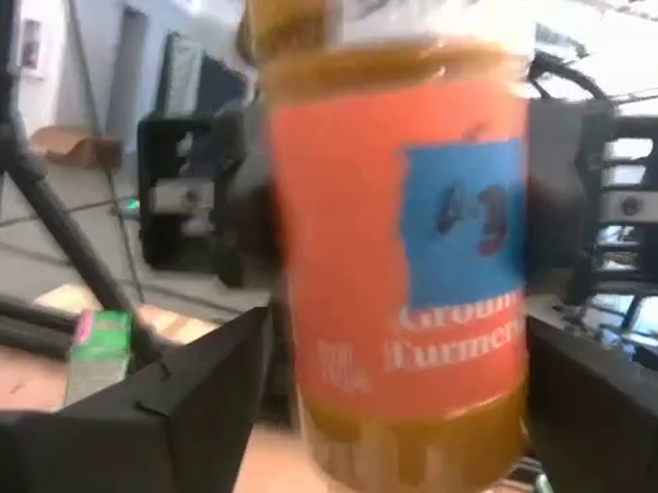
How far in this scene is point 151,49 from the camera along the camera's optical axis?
4662 millimetres

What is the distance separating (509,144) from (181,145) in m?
0.128

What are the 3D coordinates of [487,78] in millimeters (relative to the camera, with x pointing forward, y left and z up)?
(60, -22, 23)

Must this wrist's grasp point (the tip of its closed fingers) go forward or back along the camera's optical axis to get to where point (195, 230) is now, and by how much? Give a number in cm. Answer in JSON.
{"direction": "forward", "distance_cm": 5.9}

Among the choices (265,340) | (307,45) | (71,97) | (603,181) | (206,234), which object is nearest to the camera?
(307,45)

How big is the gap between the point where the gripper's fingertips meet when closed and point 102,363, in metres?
0.303

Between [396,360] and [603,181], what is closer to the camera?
[396,360]

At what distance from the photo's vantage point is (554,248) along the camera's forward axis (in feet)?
0.228

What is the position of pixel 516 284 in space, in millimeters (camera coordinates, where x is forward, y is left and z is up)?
(71, -31, -6)

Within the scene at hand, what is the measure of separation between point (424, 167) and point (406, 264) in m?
0.014

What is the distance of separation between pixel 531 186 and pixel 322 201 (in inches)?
1.41

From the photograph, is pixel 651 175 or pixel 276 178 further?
pixel 651 175

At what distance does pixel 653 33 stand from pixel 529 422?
5025 millimetres

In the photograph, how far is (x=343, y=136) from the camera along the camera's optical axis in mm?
61

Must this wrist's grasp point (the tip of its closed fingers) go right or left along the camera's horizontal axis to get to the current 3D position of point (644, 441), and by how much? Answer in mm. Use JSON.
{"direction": "right", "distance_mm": 27}

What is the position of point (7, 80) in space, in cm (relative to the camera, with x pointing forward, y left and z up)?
(44.7, 31.2, 16.3)

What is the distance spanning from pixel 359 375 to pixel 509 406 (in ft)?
0.089

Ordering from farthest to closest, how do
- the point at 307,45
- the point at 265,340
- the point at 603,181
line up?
the point at 603,181 > the point at 265,340 > the point at 307,45

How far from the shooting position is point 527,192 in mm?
72

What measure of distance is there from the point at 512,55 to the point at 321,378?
0.057m

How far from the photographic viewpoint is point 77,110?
4765mm

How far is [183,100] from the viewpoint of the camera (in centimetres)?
490.7

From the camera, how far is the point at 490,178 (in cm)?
6.3

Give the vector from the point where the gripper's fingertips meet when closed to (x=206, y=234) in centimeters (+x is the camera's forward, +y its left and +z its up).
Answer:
(6.0, 6.1, 2.3)

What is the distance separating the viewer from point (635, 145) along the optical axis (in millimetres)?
139

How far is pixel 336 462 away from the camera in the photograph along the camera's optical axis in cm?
7.4

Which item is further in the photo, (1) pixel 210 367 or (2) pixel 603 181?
(2) pixel 603 181
